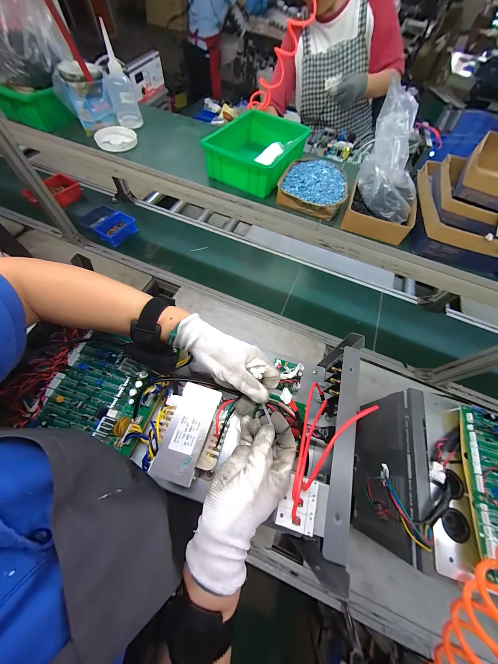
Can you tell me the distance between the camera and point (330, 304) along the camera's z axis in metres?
0.897

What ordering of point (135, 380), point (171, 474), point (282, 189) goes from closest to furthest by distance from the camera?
point (171, 474) → point (135, 380) → point (282, 189)

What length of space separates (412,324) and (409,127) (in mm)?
681

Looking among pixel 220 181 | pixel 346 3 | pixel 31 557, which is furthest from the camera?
pixel 346 3

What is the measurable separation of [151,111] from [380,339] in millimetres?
1074

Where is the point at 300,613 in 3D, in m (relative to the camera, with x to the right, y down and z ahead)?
(0.238, 1.292, 1.034)

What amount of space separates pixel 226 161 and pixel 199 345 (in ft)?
1.464

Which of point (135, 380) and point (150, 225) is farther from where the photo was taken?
point (150, 225)

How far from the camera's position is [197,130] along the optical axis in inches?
25.57

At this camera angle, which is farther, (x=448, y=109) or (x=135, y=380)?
(x=448, y=109)

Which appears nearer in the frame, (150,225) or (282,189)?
(282,189)

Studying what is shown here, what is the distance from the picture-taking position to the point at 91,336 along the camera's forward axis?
1.360 feet

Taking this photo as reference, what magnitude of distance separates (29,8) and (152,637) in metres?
1.103

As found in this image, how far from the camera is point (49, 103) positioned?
561 millimetres

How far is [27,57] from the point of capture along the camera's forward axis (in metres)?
0.507

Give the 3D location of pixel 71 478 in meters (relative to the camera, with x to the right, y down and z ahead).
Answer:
(-0.144, 0.118, 0.180)

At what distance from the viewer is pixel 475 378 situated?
31.56 inches

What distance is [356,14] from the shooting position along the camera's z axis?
2.551 ft

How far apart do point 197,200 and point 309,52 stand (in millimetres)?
910

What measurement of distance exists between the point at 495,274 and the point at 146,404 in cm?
72.1

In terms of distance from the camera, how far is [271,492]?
234mm

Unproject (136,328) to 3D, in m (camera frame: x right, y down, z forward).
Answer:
(-0.135, -0.006, 0.263)

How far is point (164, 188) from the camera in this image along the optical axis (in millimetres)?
589
